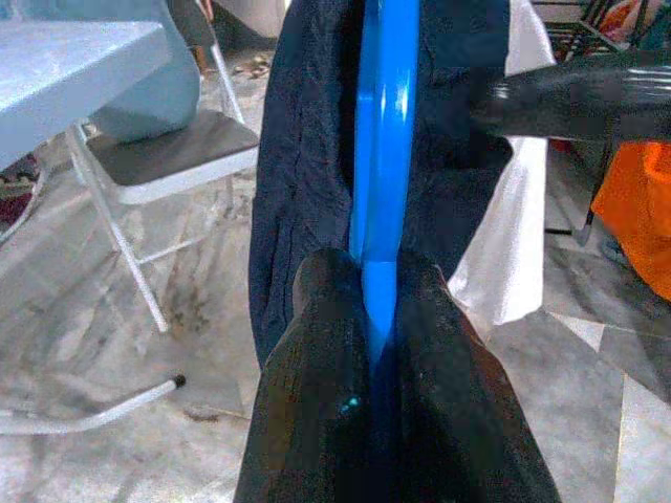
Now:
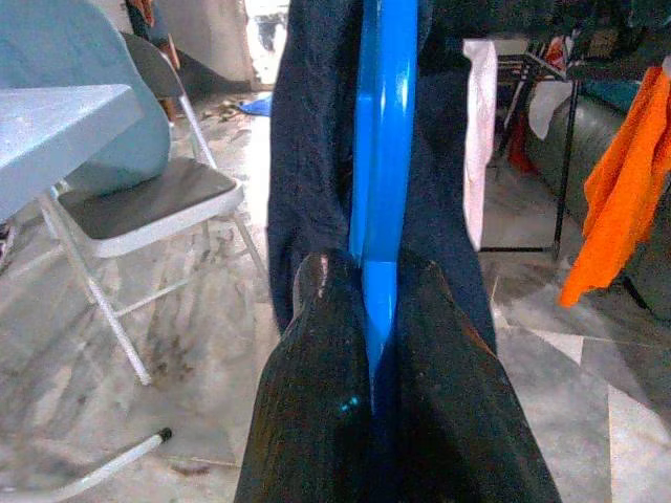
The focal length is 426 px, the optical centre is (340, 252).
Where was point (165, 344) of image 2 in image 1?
[183, 295]
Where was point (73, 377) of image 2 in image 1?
[95, 319]
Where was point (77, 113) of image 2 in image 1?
[104, 50]
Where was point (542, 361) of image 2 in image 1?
[559, 344]
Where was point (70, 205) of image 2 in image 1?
[98, 151]
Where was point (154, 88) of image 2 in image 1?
[185, 34]
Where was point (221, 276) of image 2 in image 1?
[242, 233]
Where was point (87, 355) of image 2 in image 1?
[109, 300]
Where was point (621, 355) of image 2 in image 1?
[642, 346]
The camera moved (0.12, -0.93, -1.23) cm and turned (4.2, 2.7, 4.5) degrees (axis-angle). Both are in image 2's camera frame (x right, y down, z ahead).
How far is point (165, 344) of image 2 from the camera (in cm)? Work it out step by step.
In image 1: (183, 295)
Lens distortion: small
Corrected for the turn = (183, 295) rotated by (-4.2, -2.7, -4.5) degrees = (163, 341)
Shift in y = 341 - 344 = -3 px, too small to triangulate
Depth ~ 110.8 cm
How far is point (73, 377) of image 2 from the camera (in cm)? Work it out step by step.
In image 1: (95, 319)
Lens distortion: small
Corrected for the turn = (95, 319) rotated by (-4.2, -2.7, -4.5) degrees = (71, 375)
Shift in x = 71 - 73 = -2 px, too small to triangulate
Depth ~ 102.4 cm
